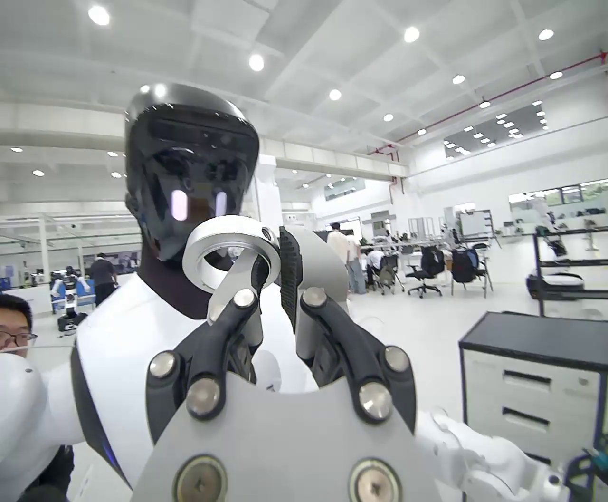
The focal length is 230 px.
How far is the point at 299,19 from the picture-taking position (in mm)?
3322

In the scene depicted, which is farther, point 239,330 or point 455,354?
point 455,354

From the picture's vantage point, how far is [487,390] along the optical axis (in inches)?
26.05

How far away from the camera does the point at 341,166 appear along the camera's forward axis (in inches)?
257.35

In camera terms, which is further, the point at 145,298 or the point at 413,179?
the point at 413,179

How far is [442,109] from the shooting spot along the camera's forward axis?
5.527 metres

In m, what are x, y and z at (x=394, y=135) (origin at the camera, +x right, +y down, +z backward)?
(3.066, -3.135, -6.583)

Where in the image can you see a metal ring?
(194,271)

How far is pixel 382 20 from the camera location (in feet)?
10.855

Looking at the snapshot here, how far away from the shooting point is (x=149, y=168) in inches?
9.90

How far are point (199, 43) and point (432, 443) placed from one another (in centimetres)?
486.4

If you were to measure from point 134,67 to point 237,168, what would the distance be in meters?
4.890

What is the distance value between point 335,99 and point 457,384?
5.323m

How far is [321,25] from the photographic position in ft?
10.848

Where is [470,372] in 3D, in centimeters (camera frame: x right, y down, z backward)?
(59.7, 43.1, -70.2)

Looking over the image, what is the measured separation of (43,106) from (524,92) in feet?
31.843

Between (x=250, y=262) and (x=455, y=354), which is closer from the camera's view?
(x=250, y=262)

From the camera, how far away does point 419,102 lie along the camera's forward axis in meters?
5.169
